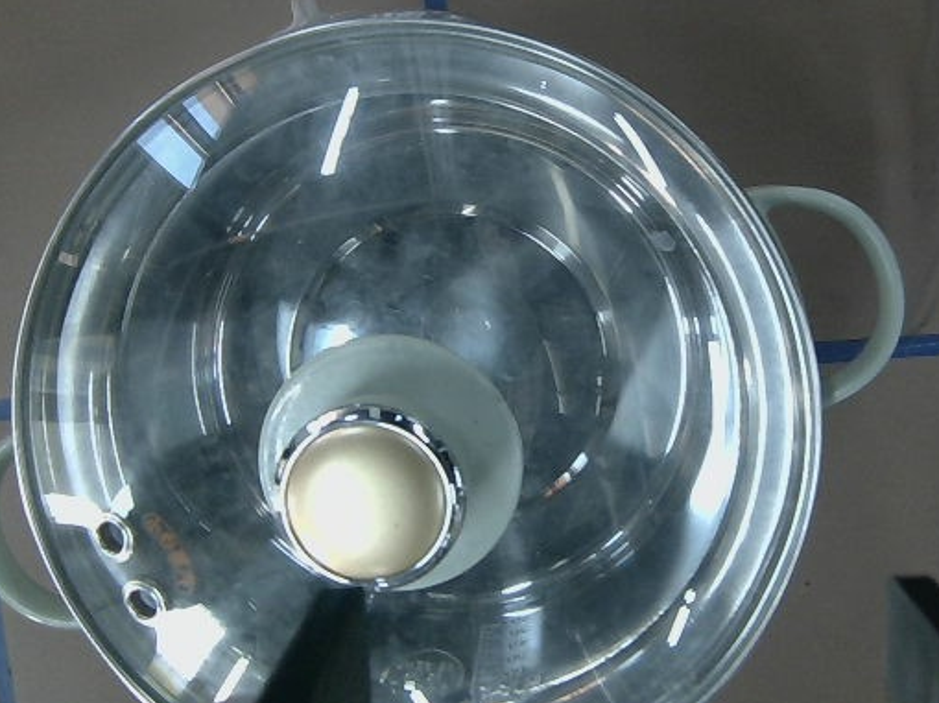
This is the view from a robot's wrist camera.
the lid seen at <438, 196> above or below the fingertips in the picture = above
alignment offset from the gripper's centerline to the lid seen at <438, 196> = left: 0.06 m and up: 0.08 m
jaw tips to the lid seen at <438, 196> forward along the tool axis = 0.18 m
